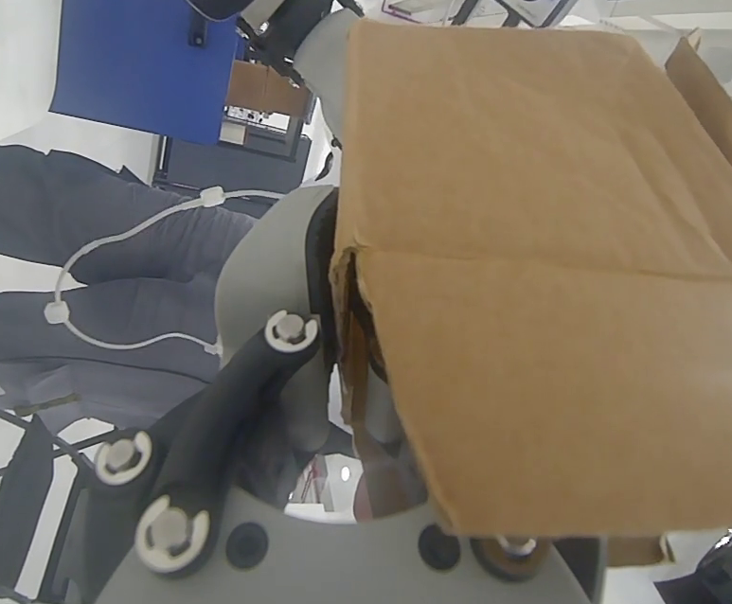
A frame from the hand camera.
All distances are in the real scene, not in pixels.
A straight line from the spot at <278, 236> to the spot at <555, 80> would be 79 millimeters long.
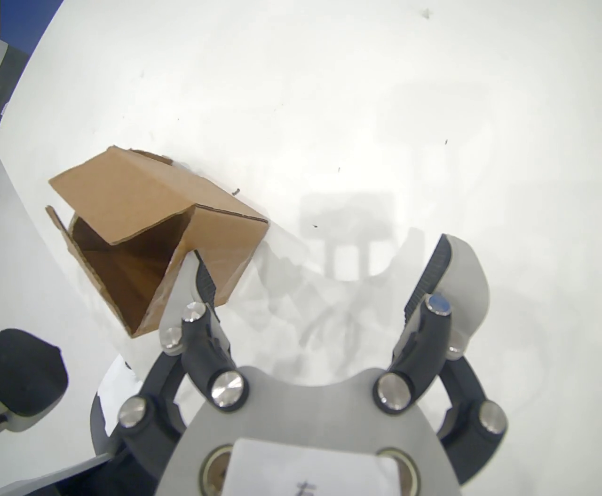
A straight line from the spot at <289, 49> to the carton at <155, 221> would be 184 millimeters long.
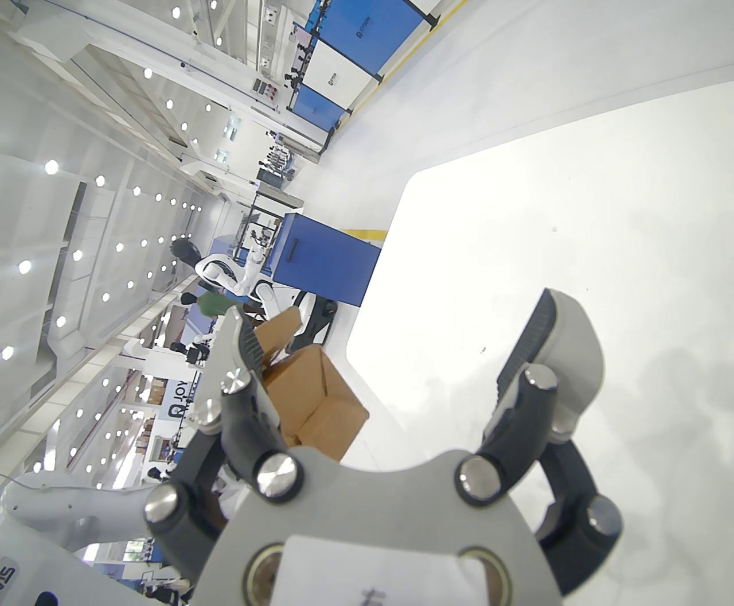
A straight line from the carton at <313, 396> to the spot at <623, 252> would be 378 millimeters long.
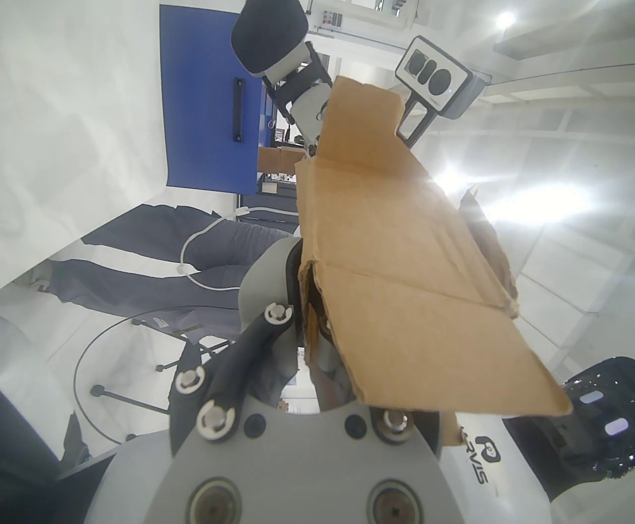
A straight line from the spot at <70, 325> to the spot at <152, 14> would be 1305 millimeters long.
